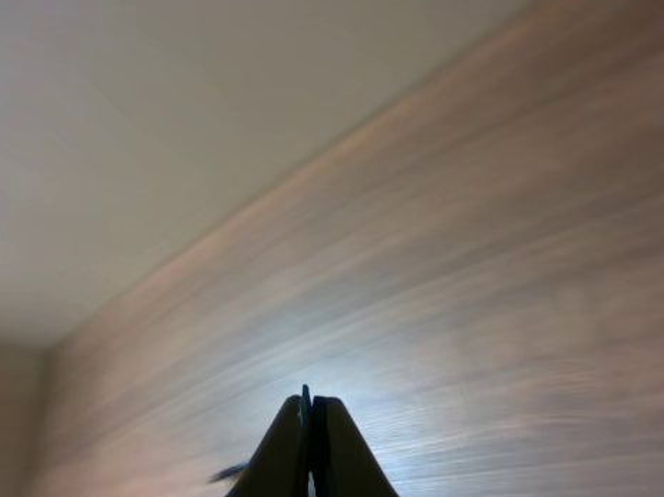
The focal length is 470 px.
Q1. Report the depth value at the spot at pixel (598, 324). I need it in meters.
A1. 0.356 m

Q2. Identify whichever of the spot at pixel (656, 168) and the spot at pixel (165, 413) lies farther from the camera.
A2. The spot at pixel (165, 413)

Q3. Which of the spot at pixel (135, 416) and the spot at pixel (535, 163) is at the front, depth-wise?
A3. The spot at pixel (535, 163)

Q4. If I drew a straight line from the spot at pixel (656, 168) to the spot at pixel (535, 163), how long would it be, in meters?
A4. 0.091 m

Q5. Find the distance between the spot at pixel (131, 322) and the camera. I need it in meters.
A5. 0.829 m

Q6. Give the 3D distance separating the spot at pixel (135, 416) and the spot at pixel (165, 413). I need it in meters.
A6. 0.087 m

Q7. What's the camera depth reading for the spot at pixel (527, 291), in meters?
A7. 0.397 m

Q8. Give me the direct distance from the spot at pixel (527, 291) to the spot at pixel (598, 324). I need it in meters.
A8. 0.059 m

